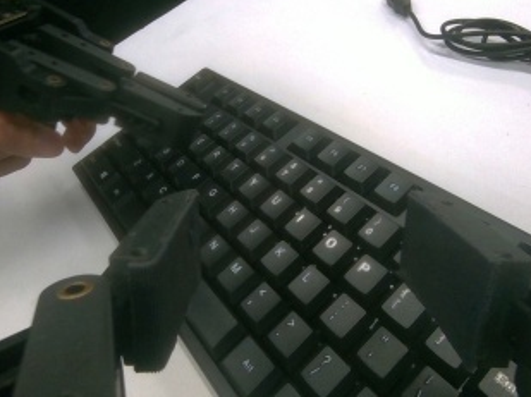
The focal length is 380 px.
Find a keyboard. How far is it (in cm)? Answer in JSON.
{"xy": [310, 323], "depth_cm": 14.9}
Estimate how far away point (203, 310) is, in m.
0.16
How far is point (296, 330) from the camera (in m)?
0.14
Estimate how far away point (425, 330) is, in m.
0.13
